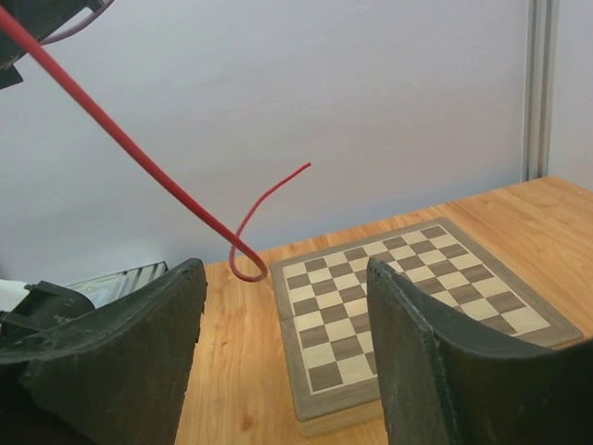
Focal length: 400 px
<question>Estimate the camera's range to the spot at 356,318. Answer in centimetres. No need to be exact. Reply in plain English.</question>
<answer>That's 47 cm.</answer>
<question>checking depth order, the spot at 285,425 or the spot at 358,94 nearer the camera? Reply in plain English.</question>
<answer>That's the spot at 285,425.</answer>
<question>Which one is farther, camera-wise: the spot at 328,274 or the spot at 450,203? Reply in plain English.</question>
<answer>The spot at 450,203 is further away.</answer>
